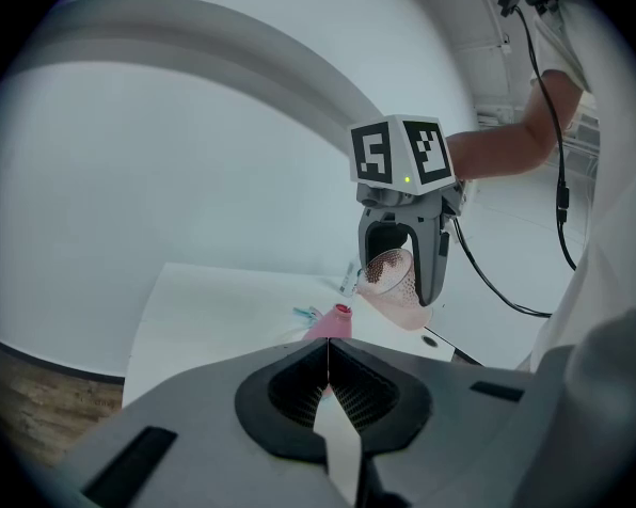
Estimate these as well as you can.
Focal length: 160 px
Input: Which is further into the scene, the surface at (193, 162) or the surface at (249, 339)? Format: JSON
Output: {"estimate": "surface at (193, 162)"}
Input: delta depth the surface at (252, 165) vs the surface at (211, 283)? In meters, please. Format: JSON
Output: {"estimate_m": 0.085}
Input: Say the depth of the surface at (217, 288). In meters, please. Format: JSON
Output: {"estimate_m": 0.387}
